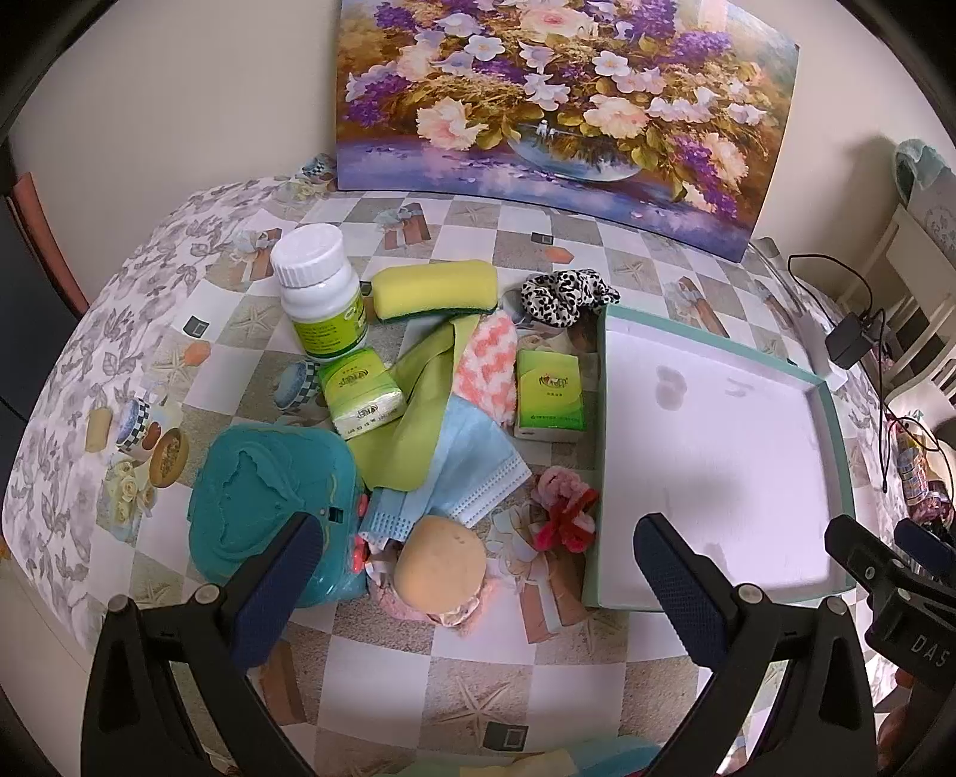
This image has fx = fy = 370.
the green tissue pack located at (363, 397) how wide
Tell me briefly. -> The green tissue pack located at (363, 397) measures 4.5cm across.
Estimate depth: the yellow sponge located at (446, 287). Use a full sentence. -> The camera is separated from the yellow sponge located at (446, 287) by 26.2cm.
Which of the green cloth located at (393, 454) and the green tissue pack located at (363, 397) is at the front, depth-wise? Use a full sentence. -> Looking at the green cloth located at (393, 454) and the green tissue pack located at (363, 397), what sits nearer the lens is the green cloth.
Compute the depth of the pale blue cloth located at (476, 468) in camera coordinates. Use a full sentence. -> In this image, the depth of the pale blue cloth located at (476, 468) is roughly 20.4cm.
